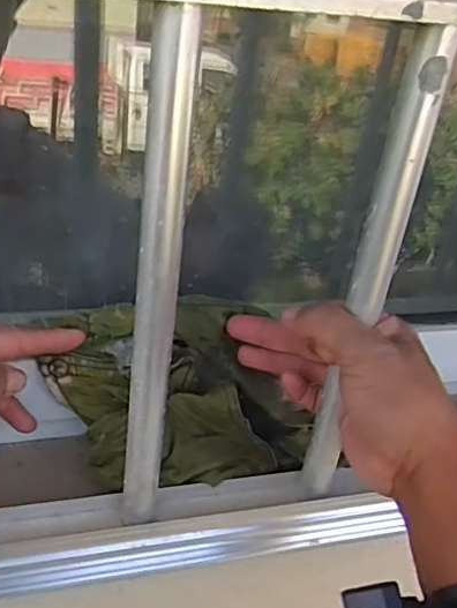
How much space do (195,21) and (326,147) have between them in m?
0.267

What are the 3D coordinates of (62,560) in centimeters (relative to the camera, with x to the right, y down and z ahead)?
(-10.6, 16.4, 39.3)

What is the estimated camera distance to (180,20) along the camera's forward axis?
288 millimetres

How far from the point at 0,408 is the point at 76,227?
13.4 centimetres

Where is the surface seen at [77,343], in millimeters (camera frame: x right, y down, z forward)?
(-103, 27, 438)

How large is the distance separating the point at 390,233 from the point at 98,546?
0.261 meters

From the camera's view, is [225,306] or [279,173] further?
[279,173]

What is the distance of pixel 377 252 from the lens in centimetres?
37.9

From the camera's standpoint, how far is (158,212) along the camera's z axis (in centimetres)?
32.4

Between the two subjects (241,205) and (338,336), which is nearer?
(338,336)

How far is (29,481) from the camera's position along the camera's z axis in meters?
0.468

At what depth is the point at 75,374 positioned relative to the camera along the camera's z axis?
44.9 centimetres

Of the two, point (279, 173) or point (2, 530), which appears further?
point (279, 173)

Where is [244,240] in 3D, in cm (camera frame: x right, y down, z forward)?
(1.3, -5.4, 58.0)

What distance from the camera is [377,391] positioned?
0.362 meters

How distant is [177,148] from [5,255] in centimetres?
17.6

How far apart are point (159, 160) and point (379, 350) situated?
0.521ft

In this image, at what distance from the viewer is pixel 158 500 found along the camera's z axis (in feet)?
1.431

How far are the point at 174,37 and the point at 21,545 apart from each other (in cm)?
29.9

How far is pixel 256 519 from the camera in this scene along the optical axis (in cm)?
43.7

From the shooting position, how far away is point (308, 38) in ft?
1.726

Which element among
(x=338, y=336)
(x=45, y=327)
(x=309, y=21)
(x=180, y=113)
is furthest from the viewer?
(x=309, y=21)

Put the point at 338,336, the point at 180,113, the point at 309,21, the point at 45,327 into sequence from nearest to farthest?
the point at 180,113
the point at 338,336
the point at 45,327
the point at 309,21
